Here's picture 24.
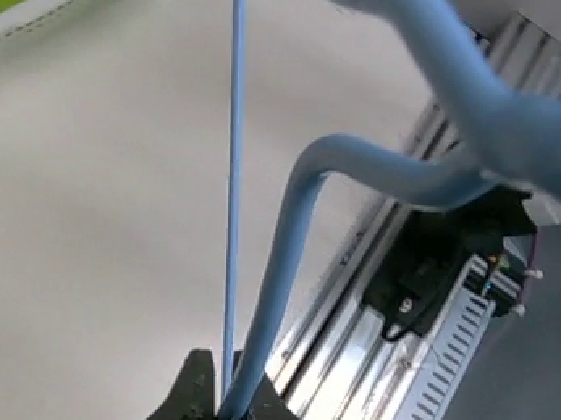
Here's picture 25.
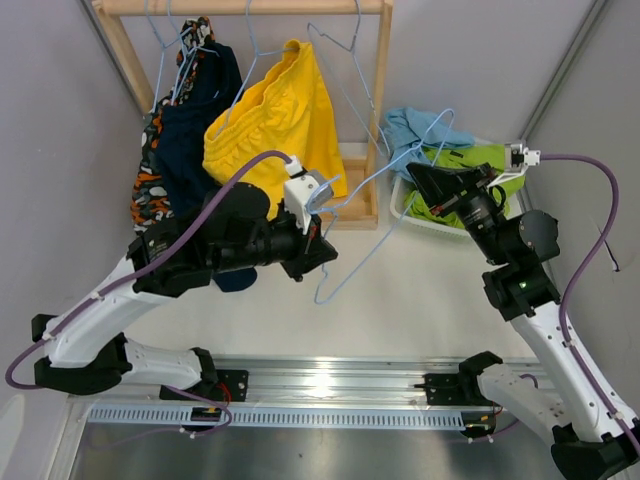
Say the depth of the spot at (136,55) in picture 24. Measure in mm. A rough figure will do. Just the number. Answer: 634
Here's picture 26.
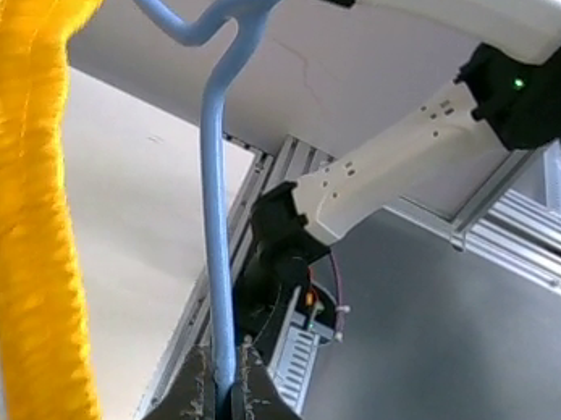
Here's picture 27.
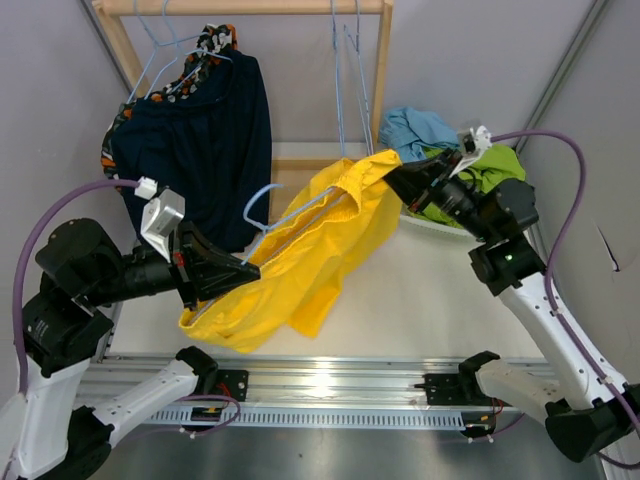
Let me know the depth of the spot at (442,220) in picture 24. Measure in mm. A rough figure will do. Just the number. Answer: 591
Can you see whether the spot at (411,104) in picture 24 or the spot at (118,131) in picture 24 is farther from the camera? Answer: spot at (411,104) in picture 24
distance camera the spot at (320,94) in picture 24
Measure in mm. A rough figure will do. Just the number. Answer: 675
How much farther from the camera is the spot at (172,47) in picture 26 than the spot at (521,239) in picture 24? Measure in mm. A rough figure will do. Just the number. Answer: 274
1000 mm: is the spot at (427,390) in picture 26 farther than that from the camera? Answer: no
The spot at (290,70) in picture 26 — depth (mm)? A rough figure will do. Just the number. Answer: 931
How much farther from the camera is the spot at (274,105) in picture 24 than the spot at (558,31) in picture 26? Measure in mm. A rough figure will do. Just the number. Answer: 138
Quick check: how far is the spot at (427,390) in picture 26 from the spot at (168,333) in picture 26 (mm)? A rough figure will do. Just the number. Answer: 324
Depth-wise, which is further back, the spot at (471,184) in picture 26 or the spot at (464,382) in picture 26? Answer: spot at (471,184) in picture 26
